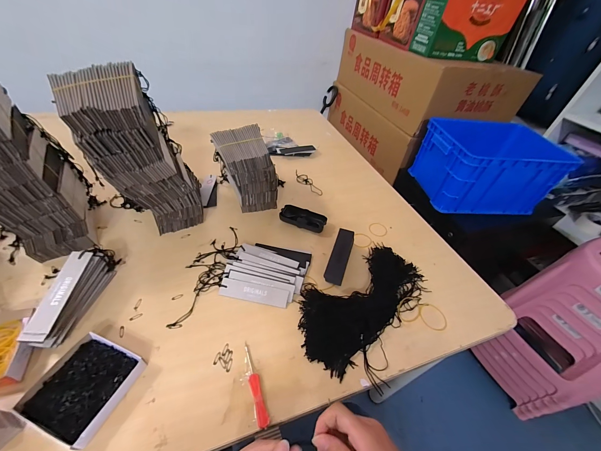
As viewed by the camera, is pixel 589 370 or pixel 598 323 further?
pixel 589 370

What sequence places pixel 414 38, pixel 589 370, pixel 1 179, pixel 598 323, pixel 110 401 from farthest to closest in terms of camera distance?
pixel 414 38, pixel 589 370, pixel 598 323, pixel 1 179, pixel 110 401

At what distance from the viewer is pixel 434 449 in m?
0.896

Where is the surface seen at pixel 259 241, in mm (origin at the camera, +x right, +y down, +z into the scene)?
(-92, 36, 565)

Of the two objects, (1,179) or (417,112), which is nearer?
(1,179)

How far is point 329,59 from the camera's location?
4.825 ft

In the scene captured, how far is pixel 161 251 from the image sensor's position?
524 mm

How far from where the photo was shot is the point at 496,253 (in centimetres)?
120.3

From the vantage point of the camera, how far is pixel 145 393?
350 mm

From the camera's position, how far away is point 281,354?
40.4 cm

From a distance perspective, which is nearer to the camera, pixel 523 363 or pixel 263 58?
pixel 523 363

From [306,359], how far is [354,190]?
19.00 inches

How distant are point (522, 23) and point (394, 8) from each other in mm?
633

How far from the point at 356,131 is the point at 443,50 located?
48.6 cm

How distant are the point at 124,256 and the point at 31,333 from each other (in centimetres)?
18.1

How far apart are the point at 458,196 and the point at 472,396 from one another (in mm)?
809

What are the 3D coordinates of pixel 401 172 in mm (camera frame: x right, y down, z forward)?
(445, -232, 1122)

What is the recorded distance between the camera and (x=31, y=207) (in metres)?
0.411

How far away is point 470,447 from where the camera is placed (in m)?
0.907

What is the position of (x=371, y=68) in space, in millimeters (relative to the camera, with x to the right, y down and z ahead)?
(345, -763, 1236)

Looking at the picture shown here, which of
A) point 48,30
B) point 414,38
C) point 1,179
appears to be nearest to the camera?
point 1,179

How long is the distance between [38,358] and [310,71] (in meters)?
1.650

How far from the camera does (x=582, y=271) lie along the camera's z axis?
765mm
